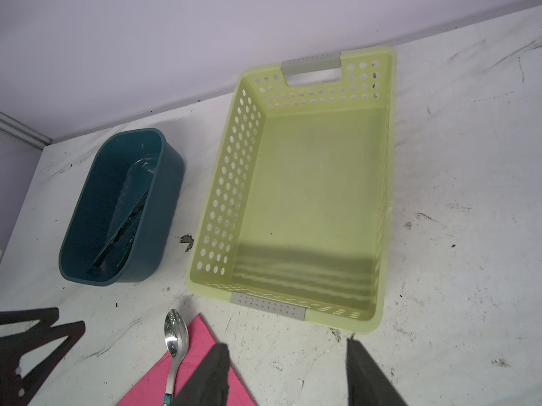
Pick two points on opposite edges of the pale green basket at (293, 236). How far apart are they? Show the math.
True size ≈ 29.4 cm
Edges: (282, 314), (307, 58)
Apparent size = sqrt((307 - 282)^2 + (314 - 58)^2) = 257 px
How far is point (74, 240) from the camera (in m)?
0.418
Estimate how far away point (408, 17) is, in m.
0.381
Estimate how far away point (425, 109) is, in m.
0.335
